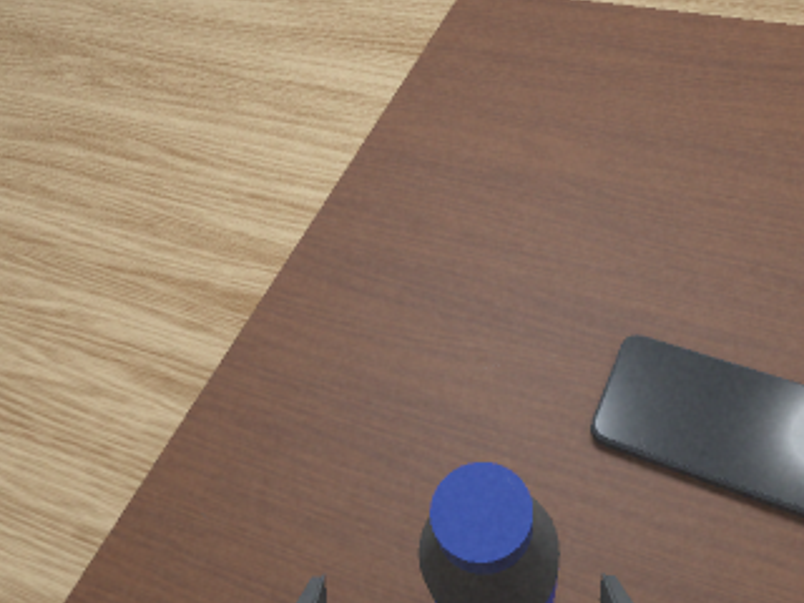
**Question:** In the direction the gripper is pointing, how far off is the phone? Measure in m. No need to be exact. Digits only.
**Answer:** 0.14

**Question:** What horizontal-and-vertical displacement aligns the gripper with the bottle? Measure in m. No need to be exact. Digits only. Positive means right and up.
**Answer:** [0.01, 0.01]

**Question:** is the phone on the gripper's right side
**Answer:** Yes

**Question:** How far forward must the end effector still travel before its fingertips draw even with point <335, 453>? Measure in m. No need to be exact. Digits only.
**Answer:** 0.16

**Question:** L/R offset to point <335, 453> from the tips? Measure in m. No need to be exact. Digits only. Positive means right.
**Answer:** -0.06

